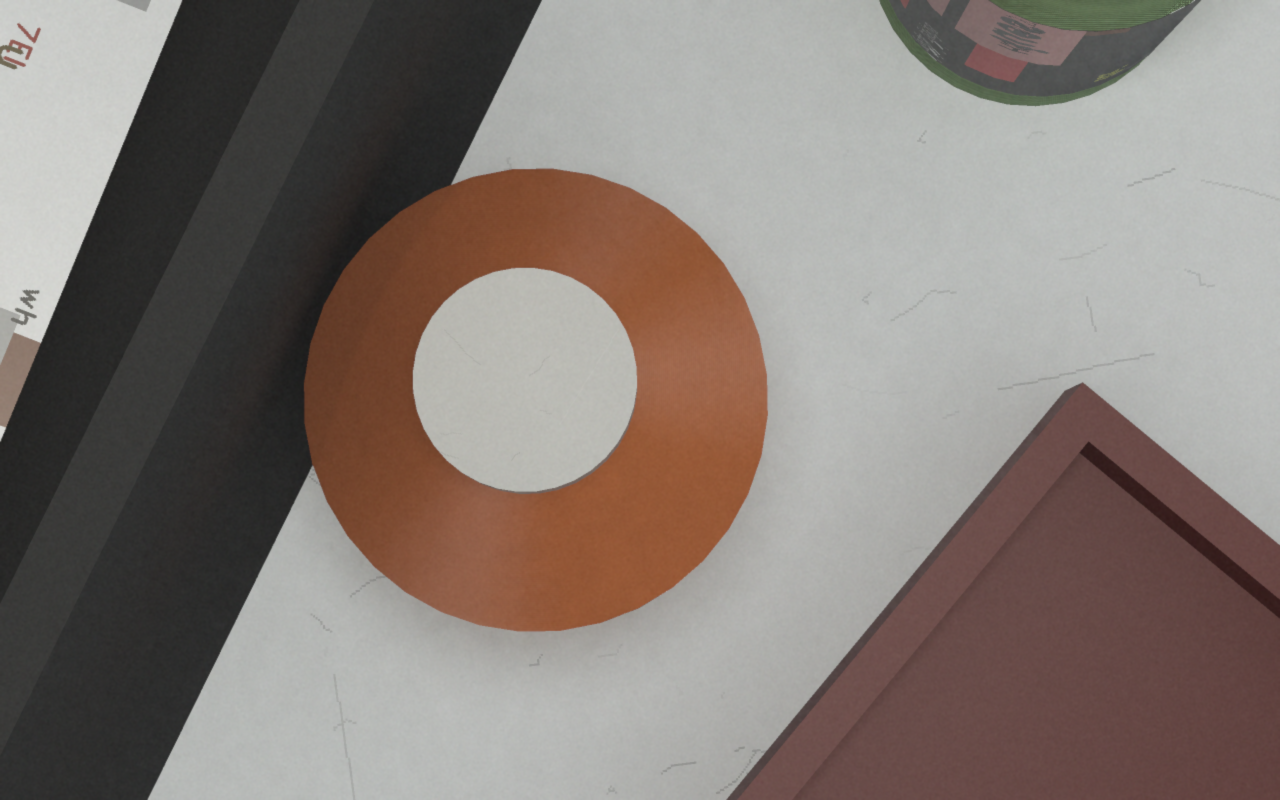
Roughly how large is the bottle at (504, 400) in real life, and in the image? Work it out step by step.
Real span ~ 6.8 cm
Endpoints: (304, 405), (766, 394)
Span in the image = sqrt((766 - 304)**2 + (405 - 394)**2) = 462 px
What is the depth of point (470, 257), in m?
0.577
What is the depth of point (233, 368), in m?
0.550
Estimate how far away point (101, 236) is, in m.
0.727
